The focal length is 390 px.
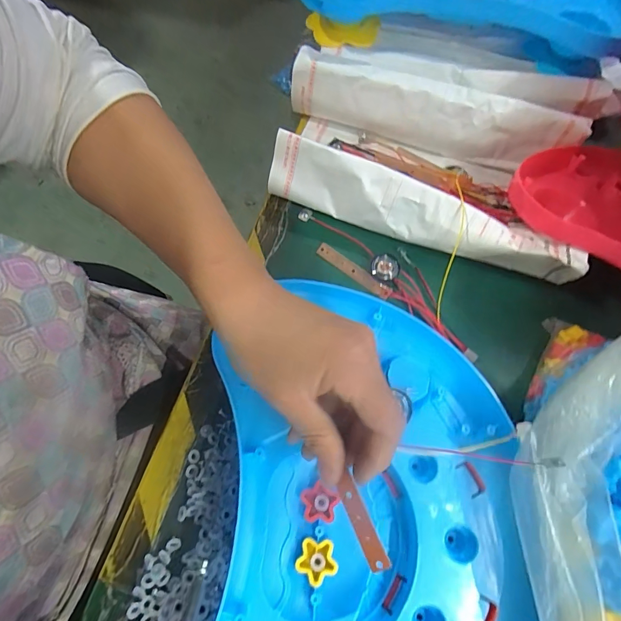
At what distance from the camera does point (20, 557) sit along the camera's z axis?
17.2 cm

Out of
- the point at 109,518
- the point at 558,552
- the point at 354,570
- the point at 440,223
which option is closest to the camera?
the point at 558,552

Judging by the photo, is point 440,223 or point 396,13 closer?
point 440,223

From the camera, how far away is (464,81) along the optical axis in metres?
0.402

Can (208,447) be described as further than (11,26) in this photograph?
Yes

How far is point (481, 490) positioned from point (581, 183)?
0.314 metres

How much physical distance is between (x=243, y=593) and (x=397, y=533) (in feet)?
0.358

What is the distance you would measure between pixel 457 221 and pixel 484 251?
0.037m

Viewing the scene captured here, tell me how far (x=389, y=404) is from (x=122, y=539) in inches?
8.86

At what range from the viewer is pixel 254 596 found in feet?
0.793

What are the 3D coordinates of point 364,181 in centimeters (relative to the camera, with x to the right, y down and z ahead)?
(5.0, -12.0, 36.3)

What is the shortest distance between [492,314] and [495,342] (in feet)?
0.088

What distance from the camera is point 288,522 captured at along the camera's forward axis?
0.268 meters

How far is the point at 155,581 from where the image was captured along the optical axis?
0.268 meters

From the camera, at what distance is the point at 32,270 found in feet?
0.638

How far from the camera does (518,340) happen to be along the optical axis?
360 millimetres

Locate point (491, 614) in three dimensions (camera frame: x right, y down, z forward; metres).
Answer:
(0.112, 0.188, 0.242)

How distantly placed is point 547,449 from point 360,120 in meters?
0.369

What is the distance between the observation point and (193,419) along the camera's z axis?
314mm

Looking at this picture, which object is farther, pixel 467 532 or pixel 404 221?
pixel 404 221

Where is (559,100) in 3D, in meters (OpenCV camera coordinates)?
(0.248, -0.209, 0.389)

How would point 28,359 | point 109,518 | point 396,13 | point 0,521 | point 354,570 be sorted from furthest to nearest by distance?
point 396,13 → point 109,518 → point 354,570 → point 28,359 → point 0,521

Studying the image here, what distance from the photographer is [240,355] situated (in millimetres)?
226
